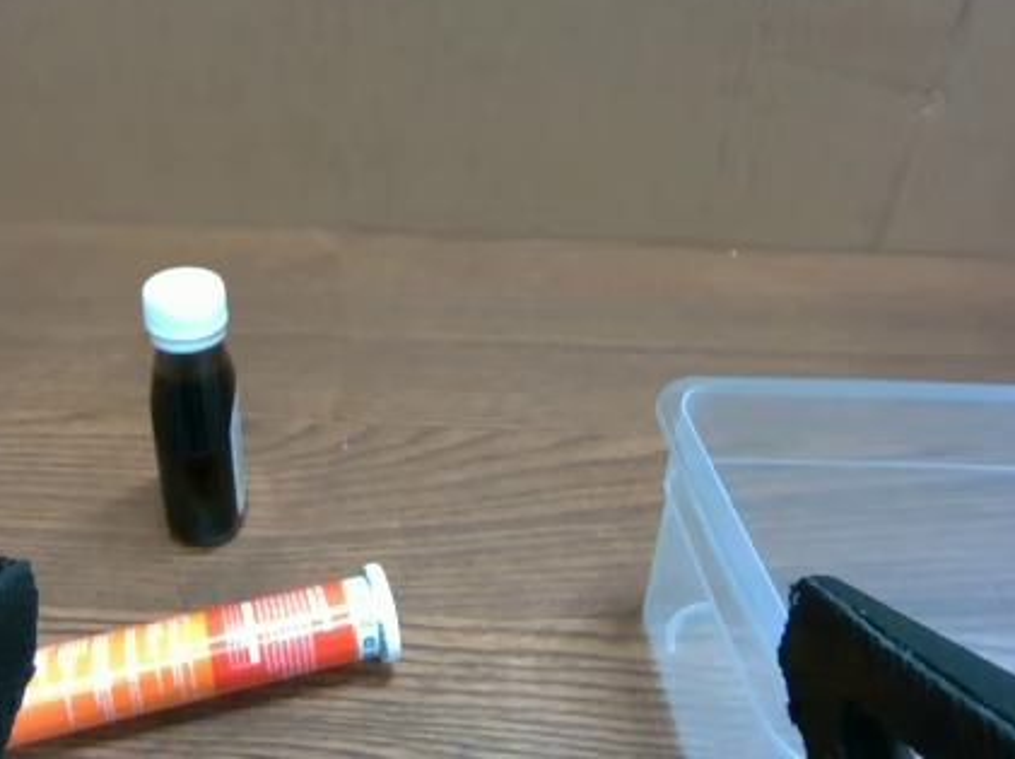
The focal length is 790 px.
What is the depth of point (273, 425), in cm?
40.1
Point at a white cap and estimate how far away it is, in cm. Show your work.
Location: (182, 290)
Edge pixels: (143, 310), (227, 310)
Size in pixels = 227 - 143 = 84 px
Real size ≈ 3.0 cm
Distance = focal length × real size / size in pixels = 790 × 3.0 / 84 = 28.2 cm
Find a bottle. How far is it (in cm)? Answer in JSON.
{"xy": [194, 398], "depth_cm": 29.1}
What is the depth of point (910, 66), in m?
0.55
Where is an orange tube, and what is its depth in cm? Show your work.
Location: (141, 671)
Edge pixels: (187, 616), (206, 698)
Size in pixels = √((206 - 187)² + (698 - 616)²) = 84 px
Real size ≈ 2.6 cm
Distance = focal length × real size / size in pixels = 790 × 2.6 / 84 = 24.5 cm
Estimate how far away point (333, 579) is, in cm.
31.5
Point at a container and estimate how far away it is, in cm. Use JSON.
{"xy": [975, 497], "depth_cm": 29.4}
